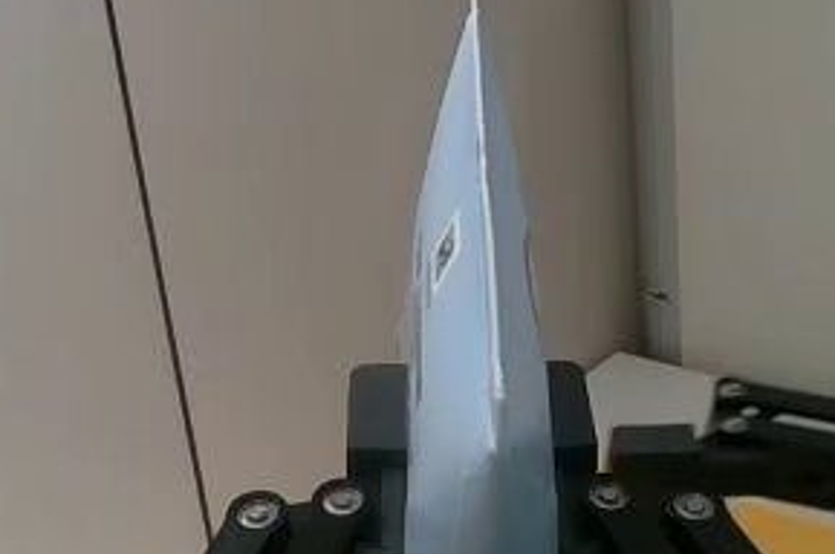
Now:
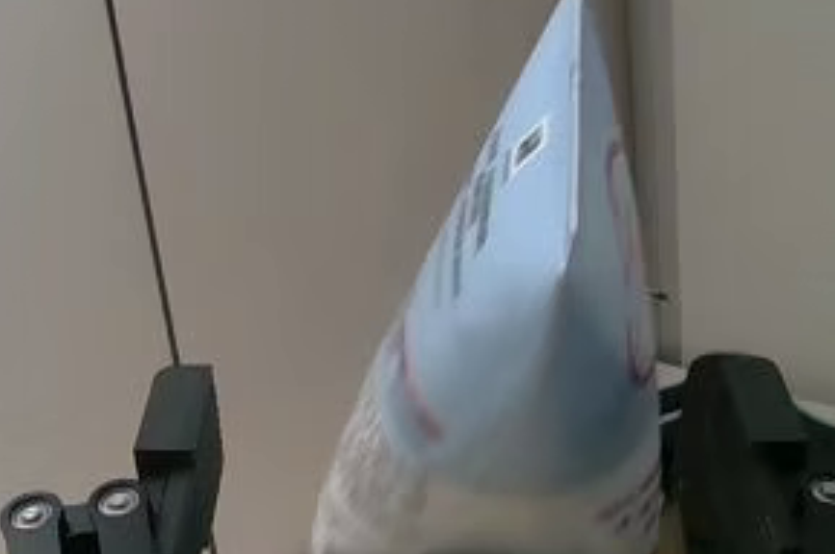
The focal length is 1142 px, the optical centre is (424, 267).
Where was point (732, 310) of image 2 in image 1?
[732, 309]
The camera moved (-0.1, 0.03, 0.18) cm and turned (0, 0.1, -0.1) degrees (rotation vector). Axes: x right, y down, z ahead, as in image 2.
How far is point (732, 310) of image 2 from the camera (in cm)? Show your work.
In image 1: (732, 309)
Lens distortion: small
With the camera's turn undone = (732, 309) rotated by (0, -0.1, 0.1) degrees = (730, 310)
Parallax in x = 730 - 732 = -2 px, too small to triangulate
Estimated depth ≈ 90.3 cm
